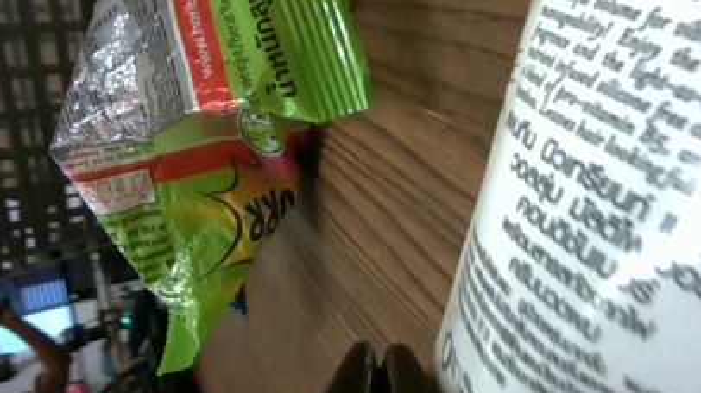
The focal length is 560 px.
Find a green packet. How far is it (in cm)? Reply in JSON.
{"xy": [223, 61], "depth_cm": 11.7}
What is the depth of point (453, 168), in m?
0.124
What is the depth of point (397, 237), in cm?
15.0
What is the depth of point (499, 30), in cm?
10.6
